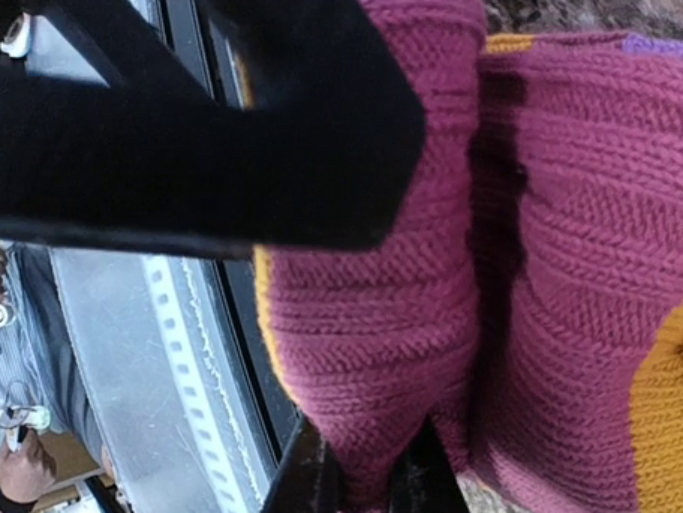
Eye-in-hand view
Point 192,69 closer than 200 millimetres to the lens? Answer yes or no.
yes
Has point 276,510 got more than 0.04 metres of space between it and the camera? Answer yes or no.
yes
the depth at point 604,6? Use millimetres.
Close to 63 millimetres.
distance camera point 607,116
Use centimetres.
I'd estimate 4.7 centimetres.
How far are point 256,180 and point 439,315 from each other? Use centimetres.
Approximately 3.3 centimetres.
